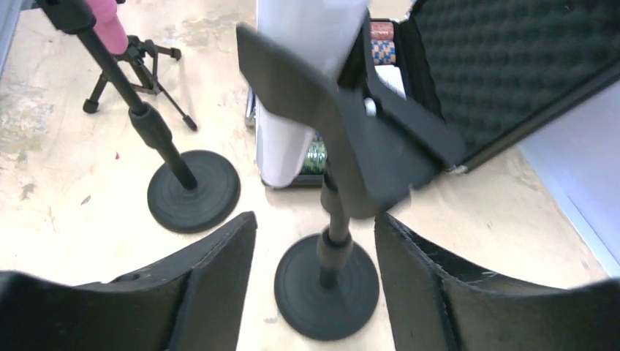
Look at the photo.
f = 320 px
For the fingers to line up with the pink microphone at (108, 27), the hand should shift 15.4 centimetres left.
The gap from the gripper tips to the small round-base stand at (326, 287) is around 19.1 centimetres.
